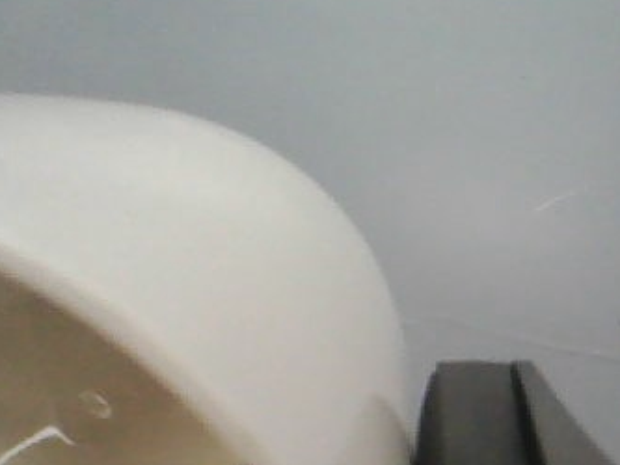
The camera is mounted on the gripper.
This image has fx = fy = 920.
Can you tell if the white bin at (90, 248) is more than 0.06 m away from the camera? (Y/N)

Y

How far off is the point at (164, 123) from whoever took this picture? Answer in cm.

12.8

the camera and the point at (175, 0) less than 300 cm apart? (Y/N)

Y

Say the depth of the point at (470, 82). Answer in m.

1.380

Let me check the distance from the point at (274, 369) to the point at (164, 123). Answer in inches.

1.9

